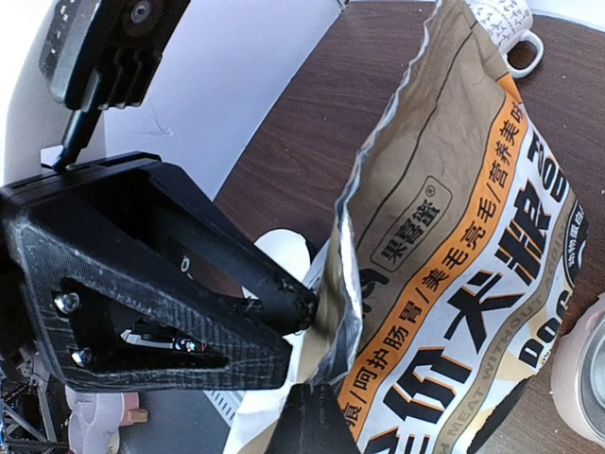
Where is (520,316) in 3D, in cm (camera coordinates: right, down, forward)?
(11.5, 4.9, 14.2)

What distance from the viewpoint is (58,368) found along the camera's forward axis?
3.04 inches

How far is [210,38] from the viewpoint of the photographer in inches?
20.58

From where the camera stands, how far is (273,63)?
0.61 m

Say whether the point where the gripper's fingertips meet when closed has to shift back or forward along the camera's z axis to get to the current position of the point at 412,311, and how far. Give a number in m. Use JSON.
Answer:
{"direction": "forward", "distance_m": 0.027}

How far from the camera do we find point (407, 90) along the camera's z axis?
0.10 m

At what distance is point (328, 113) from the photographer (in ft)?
1.76

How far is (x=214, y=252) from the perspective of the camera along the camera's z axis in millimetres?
104

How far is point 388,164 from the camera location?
10.6cm

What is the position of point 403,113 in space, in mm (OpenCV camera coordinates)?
(33, -39, 105)

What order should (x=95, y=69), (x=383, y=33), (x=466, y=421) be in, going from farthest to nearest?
(x=383, y=33), (x=466, y=421), (x=95, y=69)

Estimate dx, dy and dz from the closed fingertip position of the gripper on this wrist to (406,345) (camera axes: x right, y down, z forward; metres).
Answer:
(0.039, -0.005, 0.030)

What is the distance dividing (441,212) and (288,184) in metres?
0.43

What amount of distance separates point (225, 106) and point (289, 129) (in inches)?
5.74

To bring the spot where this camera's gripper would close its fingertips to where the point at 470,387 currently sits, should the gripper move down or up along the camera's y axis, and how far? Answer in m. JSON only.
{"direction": "down", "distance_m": 0.032}

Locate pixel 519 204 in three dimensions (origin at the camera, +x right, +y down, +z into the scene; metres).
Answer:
(0.097, -0.009, 0.125)

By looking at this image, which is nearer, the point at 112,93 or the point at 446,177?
the point at 112,93

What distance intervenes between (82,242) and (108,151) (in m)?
0.56

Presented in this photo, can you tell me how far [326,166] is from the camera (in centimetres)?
49.6

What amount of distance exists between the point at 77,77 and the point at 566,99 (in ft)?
1.62

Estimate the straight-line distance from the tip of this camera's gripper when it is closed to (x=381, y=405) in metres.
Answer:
0.05

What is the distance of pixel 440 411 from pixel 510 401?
6.9 centimetres

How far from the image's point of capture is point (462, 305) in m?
0.13

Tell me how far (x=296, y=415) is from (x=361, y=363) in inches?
1.97

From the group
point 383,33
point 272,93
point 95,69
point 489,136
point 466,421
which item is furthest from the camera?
point 272,93

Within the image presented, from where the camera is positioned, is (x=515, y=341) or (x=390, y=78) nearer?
(x=515, y=341)
